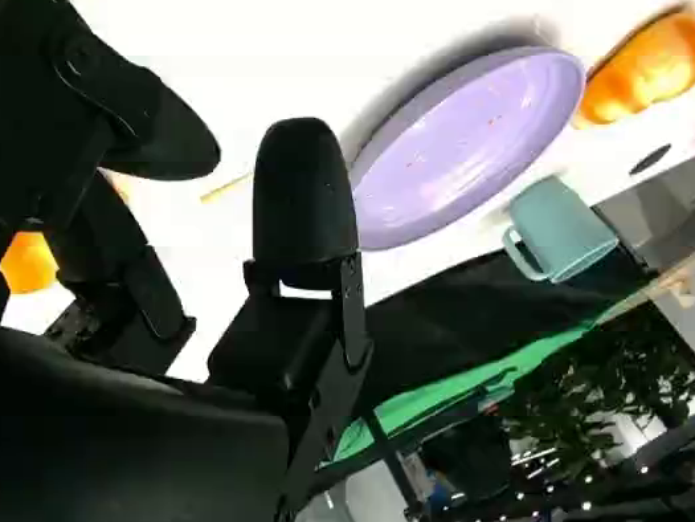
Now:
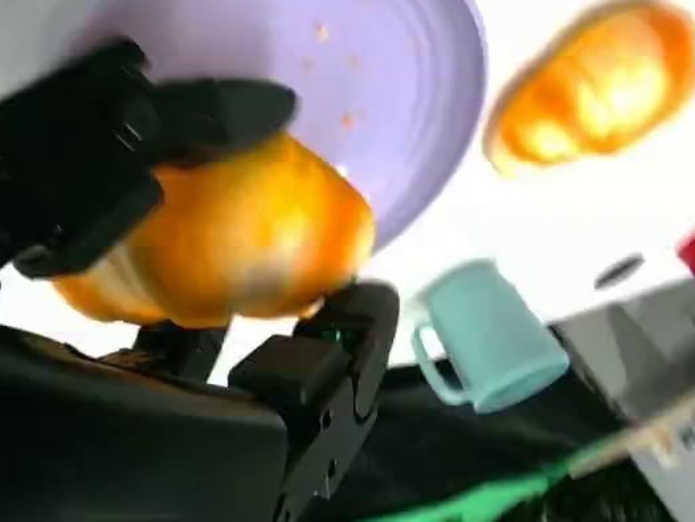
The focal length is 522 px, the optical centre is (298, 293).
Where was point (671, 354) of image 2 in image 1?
[692, 204]
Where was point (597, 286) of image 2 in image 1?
[632, 172]
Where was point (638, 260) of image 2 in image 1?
[667, 147]
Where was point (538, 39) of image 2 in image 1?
[607, 47]
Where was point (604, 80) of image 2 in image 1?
[651, 72]
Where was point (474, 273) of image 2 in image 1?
[544, 185]
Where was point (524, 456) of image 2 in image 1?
[567, 312]
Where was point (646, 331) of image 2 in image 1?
[668, 185]
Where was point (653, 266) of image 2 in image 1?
[678, 149]
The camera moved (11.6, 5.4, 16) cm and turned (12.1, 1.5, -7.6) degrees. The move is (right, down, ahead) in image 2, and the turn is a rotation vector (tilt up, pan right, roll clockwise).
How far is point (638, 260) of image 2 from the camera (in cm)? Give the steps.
Same point in image 1: (667, 147)
Lens distortion: small
With the camera's turn undone = (667, 147) rotated by (-12.1, -1.5, 7.6) degrees = (646, 308)
Shift in y = 308 - 260 = 48 px
Pixels from centre = 308 - 293 = 15 px
Depth = (focal length * move down - pixels from centre * move ahead) / shift = (522 * 5.4 - 15 * 16) / 48 = (2818.8 - 240) / 48 = 2578.8 / 48 = 53.7 cm
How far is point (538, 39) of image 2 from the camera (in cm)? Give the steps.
Same point in image 1: (607, 47)
Lens distortion: small
With the camera's turn undone = (607, 47) rotated by (-12.1, -1.5, 7.6) degrees = (590, 211)
Shift in y = 211 - 39 = 172 px
Pixels from centre = 211 - 293 = -82 px
Depth = (focal length * move down - pixels from centre * move ahead) / shift = (522 * 5.4 - (-82) * 16) / 172 = (2818.8 - (-1312)) / 172 = 4130.8 / 172 = 24.0 cm
